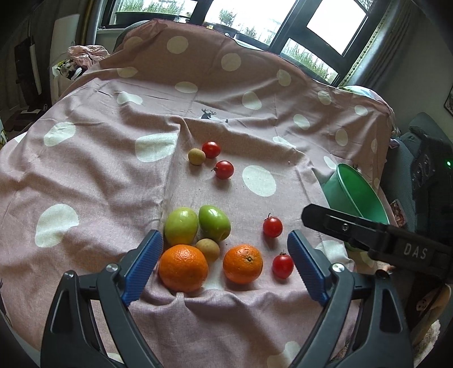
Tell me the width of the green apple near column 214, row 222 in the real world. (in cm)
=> 3.2 centimeters.
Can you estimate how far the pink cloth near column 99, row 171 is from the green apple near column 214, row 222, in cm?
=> 16.2 centimeters.
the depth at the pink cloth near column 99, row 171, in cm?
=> 18.0 centimeters.
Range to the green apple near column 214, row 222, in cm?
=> 18.4 centimeters.
